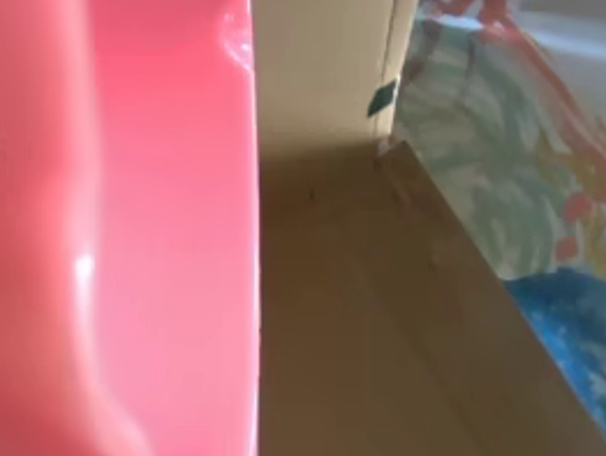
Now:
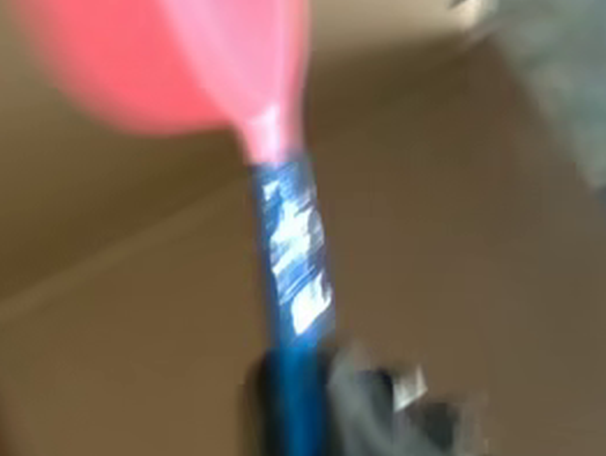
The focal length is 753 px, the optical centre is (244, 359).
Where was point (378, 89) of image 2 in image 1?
[302, 186]
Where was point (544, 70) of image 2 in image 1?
[458, 171]
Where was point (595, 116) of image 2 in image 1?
[508, 213]
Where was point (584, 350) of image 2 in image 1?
[498, 437]
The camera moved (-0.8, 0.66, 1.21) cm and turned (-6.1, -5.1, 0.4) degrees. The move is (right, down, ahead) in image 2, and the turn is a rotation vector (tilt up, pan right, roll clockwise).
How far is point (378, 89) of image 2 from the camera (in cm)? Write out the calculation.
Match in image 1: (302, 186)
Lens distortion: small
Corrected for the turn = (302, 186) rotated by (6.1, 5.1, -0.4) degrees = (371, 96)
Disparity in x = 371 - 378 = -7 px, too small to triangulate
Estimated depth ≈ 98.7 cm
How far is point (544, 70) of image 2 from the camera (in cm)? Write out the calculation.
Match in image 1: (458, 171)
Lens distortion: small
Corrected for the turn = (458, 171) rotated by (6.1, 5.1, -0.4) degrees = (540, 74)
Disparity in x = 540 - 544 = -4 px, too small to triangulate
Estimated depth ≈ 260.9 cm
